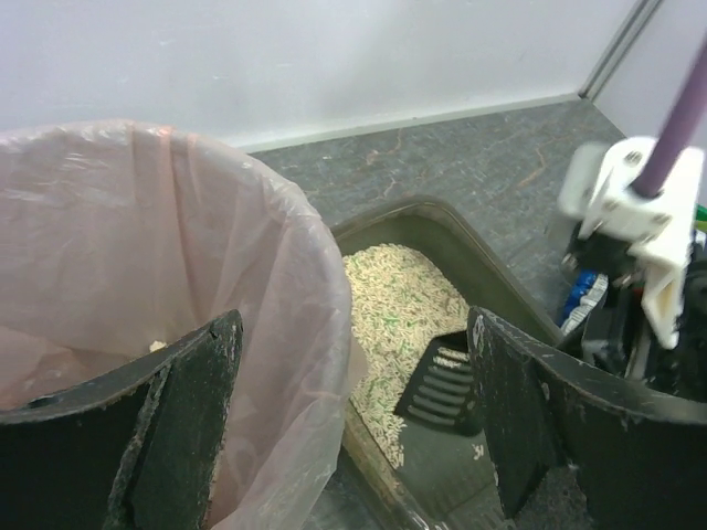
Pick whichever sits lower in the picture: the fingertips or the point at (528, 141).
The fingertips are lower in the picture.
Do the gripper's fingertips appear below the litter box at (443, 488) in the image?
No.
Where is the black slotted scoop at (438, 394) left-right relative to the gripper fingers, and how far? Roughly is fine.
I'd say 8 centimeters to the right.
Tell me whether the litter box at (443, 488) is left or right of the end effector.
Right, judging by the image.
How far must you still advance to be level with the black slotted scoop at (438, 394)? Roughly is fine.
9 centimeters or so.
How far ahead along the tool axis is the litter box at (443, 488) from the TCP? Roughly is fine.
2 centimeters or so.
